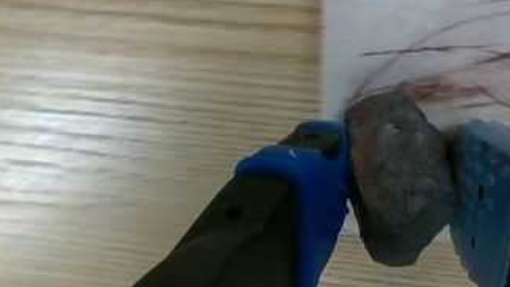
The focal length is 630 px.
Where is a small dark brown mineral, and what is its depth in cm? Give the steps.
Location: (404, 191)
Edges: (354, 186), (449, 169)
Apparent span = √((449 − 354)² + (186 − 169)²) = 97 px
Real span ≈ 1.9 cm
Distance = focal length × real span / apparent span = 630 × 1.9 / 97 = 12.3 cm
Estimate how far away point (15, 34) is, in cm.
13.0
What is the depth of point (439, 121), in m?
0.11
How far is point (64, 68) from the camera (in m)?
0.13
